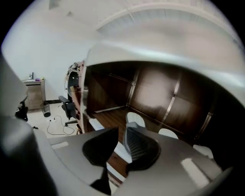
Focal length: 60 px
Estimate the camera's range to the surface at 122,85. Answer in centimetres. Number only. 45.1
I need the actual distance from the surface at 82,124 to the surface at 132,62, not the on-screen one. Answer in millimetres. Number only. 375
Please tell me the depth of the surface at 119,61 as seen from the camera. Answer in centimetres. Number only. 13.3
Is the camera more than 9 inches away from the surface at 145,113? Yes
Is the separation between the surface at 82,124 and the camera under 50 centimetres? Yes
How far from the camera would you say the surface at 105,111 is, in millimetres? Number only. 337
